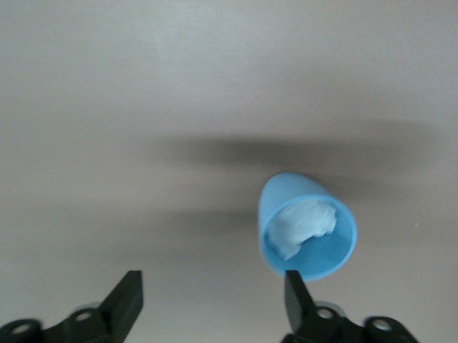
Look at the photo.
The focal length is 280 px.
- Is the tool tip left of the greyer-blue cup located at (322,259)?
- Yes.
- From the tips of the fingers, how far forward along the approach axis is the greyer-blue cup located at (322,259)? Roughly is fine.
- 9 centimeters.
